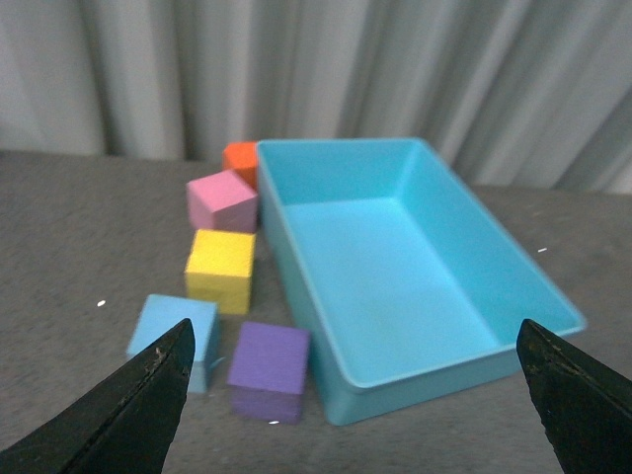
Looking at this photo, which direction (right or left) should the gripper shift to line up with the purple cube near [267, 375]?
left

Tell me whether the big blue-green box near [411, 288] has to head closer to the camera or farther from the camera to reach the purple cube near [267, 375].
closer

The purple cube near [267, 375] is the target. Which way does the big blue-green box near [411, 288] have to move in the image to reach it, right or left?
left

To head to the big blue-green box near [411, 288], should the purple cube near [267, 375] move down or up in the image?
up

